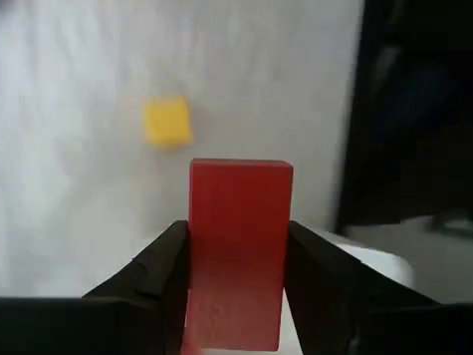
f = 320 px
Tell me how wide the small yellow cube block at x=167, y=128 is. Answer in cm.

About 3.1 cm

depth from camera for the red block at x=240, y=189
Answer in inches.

About 3.6 in

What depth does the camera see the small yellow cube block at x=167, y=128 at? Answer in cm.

About 22.6 cm

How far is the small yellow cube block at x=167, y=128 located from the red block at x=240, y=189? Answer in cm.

About 14.5 cm

